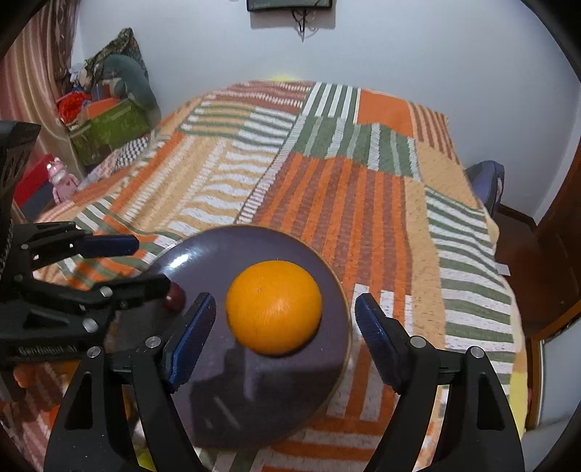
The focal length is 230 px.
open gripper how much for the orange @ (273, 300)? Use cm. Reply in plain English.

To grasp the orange @ (273, 300), the gripper must open about 6.1 centimeters.

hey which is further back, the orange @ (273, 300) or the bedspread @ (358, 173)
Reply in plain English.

Of the orange @ (273, 300) and the bedspread @ (358, 173), the one sitting further away is the bedspread.

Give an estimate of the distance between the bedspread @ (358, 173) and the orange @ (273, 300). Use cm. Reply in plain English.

distance from the bedspread @ (358, 173) to the orange @ (273, 300) is roughly 22.4 centimeters

